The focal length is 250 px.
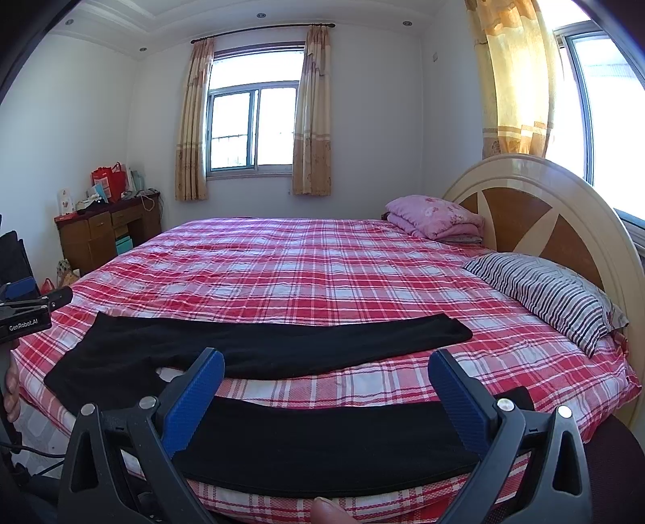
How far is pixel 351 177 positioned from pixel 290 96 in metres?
1.11

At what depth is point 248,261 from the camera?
84.4 cm

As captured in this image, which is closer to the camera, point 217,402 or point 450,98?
point 217,402

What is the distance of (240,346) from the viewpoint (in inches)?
17.06

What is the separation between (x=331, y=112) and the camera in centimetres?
204.7

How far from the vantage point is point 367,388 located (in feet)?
1.09

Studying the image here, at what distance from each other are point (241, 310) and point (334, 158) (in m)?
2.10

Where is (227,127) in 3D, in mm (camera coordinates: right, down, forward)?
(-1031, -1616, 2159)

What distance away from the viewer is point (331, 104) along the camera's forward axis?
201.1cm

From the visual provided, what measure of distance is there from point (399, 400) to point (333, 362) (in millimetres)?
131

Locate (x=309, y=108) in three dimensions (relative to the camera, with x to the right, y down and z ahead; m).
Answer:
(-0.136, -1.587, 1.926)

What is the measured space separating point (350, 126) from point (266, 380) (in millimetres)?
2424

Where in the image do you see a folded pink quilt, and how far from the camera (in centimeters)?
[435,220], 117.1 centimeters

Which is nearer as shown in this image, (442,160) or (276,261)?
(276,261)

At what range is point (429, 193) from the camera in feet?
6.93

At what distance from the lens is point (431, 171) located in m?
2.01

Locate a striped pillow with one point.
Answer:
[548,298]

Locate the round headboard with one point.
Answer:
(544, 214)

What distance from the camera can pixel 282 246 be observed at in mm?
1021
